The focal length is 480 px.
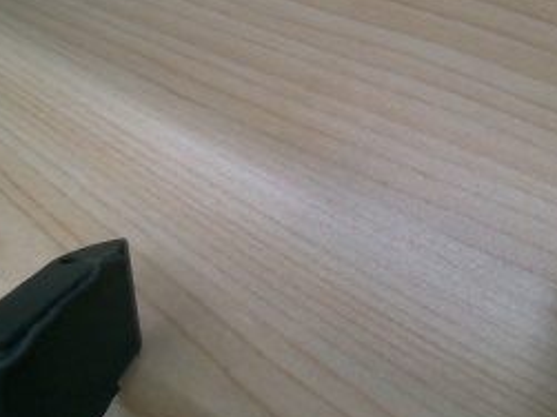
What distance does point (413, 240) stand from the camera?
4.17 inches

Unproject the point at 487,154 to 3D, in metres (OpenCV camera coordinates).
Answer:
(0.051, -0.013, 0.114)

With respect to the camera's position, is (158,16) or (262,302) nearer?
(262,302)

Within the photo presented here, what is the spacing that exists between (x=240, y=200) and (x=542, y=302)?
0.070 metres

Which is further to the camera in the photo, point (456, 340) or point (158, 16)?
point (158, 16)

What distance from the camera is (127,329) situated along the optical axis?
8.2 cm

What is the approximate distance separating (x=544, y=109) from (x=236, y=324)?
0.094m

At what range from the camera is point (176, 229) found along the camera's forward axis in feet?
0.370

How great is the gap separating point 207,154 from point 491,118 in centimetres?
7.2

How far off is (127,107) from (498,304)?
10.2cm

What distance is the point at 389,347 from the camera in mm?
96

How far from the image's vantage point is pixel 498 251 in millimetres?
103

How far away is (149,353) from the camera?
0.331 ft

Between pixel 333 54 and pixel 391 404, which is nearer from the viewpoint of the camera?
pixel 391 404

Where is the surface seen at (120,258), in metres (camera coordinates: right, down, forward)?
(-0.025, 0.008, 0.080)

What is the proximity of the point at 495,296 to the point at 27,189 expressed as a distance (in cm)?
11.0

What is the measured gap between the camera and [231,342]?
10.0 cm

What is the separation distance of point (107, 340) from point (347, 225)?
0.056 meters

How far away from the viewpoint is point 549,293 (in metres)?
0.098

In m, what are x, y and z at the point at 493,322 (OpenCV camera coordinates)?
(0.045, 0.024, 0.096)

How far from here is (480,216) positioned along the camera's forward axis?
107 mm
